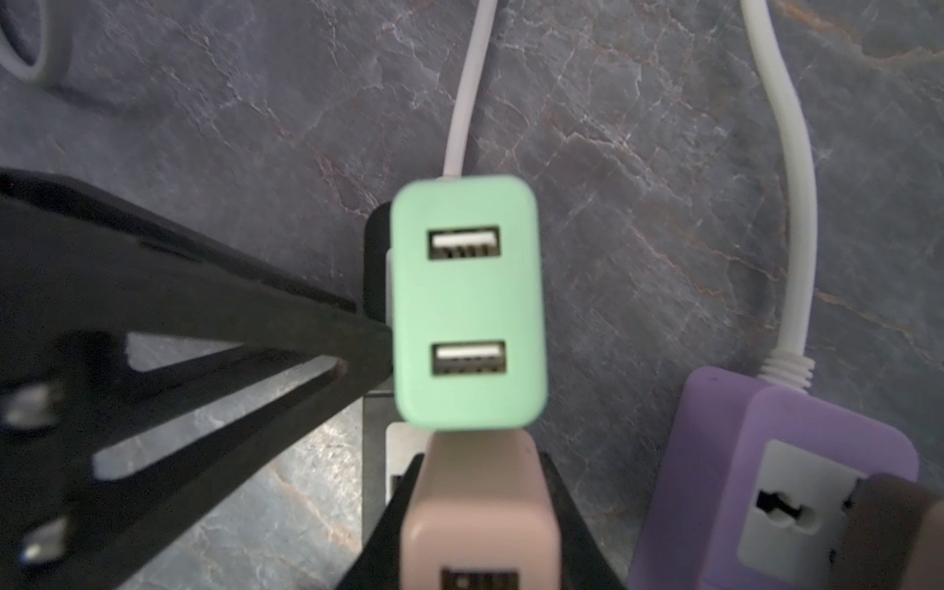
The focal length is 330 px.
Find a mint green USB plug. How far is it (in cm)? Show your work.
Pixel: (470, 357)
Opposite edges: (392, 306), (542, 300)
Size in pixels = sqrt((542 - 392)**2 + (306 - 300)**2) = 150 px
True size ~ 2.5 cm
Depth = focal length * true size / size in pixels = 330 * 2.5 / 150 = 5.5 cm
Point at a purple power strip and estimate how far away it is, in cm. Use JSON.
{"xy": [735, 412], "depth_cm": 9.9}
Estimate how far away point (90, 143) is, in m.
0.144
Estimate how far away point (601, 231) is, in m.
0.132
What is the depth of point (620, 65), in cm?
13.7
